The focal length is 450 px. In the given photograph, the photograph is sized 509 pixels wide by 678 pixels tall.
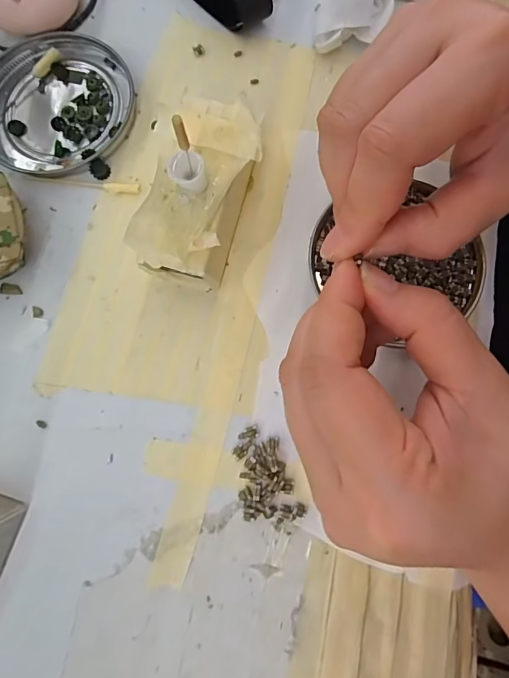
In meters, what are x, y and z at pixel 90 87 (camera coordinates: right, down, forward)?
(-0.087, -0.136, 0.226)

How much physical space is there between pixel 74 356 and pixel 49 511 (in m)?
0.06

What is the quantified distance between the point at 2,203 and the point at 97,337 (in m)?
0.07

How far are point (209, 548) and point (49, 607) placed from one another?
0.221ft

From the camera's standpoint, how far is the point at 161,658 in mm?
218

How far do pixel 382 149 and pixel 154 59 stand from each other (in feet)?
0.57

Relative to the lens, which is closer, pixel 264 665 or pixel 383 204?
pixel 383 204

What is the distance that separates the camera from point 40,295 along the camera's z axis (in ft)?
0.75

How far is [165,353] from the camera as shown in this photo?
0.22 meters

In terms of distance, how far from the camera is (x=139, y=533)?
0.22 metres

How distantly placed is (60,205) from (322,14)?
16.4 centimetres

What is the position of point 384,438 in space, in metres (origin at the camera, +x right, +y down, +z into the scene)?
(0.035, 0.025, 0.123)

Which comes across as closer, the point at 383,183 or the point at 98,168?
the point at 383,183

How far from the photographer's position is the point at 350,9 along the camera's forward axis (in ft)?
0.63

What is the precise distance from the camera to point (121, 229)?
224mm

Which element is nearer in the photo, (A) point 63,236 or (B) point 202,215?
(B) point 202,215

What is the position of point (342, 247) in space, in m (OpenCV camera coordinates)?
(0.029, -0.031, 0.139)

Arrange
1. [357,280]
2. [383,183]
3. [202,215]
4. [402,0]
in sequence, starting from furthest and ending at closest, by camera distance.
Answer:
[402,0], [202,215], [357,280], [383,183]

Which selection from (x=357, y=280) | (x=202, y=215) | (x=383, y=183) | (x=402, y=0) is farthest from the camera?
(x=402, y=0)

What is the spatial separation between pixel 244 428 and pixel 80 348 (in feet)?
0.28

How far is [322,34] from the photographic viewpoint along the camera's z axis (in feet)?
0.65

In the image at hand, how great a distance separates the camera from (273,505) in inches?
8.20

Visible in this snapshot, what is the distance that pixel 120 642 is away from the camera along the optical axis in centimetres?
22.0
